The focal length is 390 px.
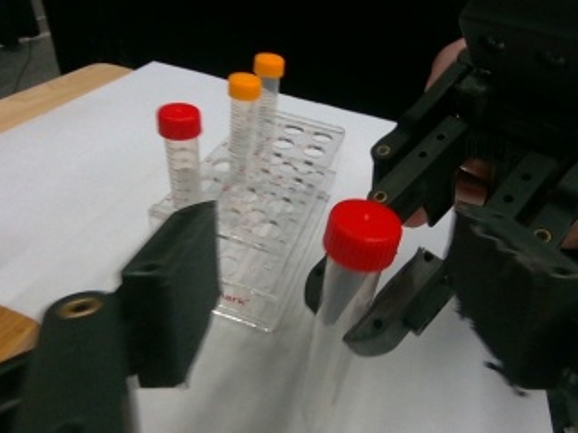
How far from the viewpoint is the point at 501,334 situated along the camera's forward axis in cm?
7.5

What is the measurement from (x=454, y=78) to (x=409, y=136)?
33 mm

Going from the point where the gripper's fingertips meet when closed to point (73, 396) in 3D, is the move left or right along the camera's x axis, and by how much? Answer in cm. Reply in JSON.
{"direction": "left", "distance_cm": 4.1}

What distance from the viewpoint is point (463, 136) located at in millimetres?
157

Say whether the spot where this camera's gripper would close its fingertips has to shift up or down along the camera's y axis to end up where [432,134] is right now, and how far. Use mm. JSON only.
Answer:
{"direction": "up", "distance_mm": 41}

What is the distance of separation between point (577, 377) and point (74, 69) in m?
1.620

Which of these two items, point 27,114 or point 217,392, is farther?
point 27,114

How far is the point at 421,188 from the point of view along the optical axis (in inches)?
6.26

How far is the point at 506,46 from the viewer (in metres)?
0.136

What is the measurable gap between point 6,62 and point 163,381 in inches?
99.37

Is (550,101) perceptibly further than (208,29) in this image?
No

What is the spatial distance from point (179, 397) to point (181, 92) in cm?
39.9

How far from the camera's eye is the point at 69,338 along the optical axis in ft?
0.207

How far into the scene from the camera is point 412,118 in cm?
16.4

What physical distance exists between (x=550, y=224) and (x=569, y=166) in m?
0.029

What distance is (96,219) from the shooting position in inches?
12.24

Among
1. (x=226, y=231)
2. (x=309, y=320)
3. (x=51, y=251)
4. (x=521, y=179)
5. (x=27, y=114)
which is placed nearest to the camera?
(x=521, y=179)

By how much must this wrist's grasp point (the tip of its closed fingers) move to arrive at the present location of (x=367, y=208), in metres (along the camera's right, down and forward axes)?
(0.011, -0.010, 0.000)

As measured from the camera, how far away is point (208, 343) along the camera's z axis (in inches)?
9.36

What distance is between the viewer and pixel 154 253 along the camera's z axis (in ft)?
0.264

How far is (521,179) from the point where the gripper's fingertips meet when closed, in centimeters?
7.4

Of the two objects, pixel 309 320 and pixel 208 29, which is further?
pixel 208 29

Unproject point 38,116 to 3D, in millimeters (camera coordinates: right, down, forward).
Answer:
(-266, -107, 422)

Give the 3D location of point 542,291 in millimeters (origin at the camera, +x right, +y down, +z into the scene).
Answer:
(43, 13, 65)

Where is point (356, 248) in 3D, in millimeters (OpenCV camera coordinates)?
(18, 8, 103)

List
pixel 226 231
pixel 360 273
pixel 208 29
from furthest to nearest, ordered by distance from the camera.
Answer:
pixel 208 29 → pixel 226 231 → pixel 360 273

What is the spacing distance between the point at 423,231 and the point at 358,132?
7.04 inches
